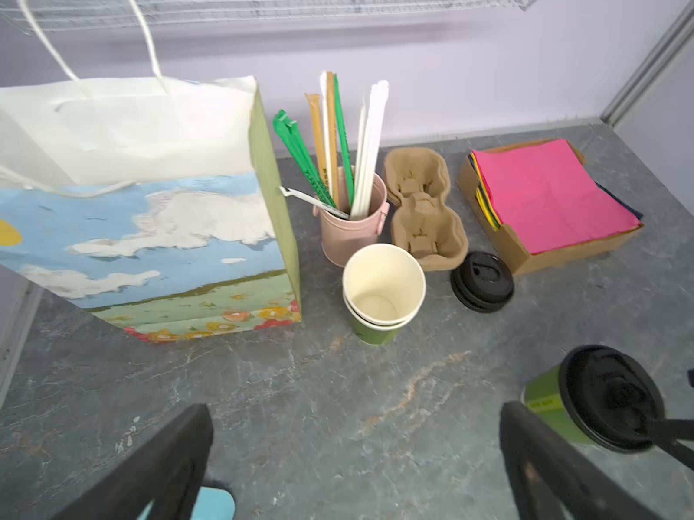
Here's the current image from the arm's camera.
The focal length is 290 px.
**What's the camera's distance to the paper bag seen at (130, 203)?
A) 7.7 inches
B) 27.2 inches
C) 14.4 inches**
A

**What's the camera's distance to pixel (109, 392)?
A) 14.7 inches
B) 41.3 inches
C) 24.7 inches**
A

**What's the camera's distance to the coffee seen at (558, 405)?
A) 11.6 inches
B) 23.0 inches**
A

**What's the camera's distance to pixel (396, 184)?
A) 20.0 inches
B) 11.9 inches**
A

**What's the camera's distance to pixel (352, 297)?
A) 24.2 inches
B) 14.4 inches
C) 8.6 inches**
B

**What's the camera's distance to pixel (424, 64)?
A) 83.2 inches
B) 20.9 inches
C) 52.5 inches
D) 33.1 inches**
B

